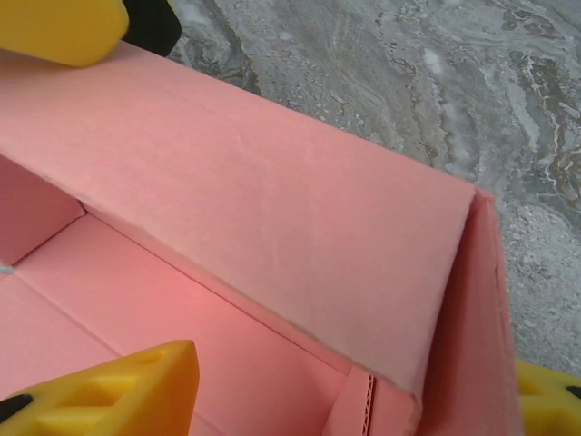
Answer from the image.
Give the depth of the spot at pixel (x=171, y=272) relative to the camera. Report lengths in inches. 6.1 in
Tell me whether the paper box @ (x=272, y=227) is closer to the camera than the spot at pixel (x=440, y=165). yep
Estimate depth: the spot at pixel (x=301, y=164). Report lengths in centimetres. 6.7 cm
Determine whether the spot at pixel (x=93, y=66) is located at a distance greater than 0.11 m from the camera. nope
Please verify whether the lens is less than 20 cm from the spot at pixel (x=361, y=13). nope
